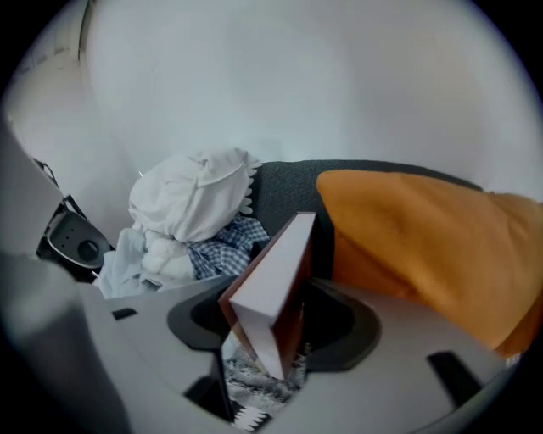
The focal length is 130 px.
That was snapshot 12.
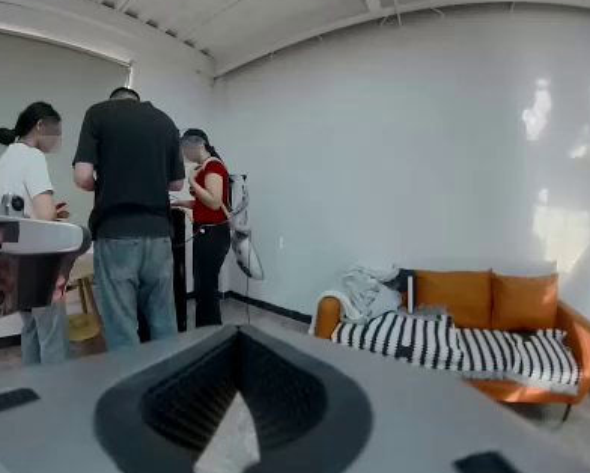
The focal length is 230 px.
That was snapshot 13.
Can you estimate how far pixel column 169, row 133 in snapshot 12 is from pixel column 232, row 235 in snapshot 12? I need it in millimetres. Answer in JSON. {"estimate_mm": 343}
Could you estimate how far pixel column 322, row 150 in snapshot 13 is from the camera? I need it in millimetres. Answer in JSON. {"estimate_mm": 1838}
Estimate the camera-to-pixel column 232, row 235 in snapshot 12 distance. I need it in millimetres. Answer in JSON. {"estimate_mm": 203}
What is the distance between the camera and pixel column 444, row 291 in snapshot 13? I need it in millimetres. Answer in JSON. {"estimate_mm": 1353}
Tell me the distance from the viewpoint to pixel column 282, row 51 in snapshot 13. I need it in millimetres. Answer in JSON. {"estimate_mm": 1893}
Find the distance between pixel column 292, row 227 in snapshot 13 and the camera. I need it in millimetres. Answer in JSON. {"estimate_mm": 2027}
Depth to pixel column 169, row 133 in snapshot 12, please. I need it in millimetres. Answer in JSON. {"estimate_mm": 261}
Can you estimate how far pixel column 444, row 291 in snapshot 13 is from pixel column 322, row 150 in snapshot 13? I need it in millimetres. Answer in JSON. {"estimate_mm": 1349}
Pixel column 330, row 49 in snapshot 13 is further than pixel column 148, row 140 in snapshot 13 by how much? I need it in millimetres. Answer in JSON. {"estimate_mm": 957}
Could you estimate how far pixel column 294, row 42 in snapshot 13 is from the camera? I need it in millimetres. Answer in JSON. {"estimate_mm": 1711}
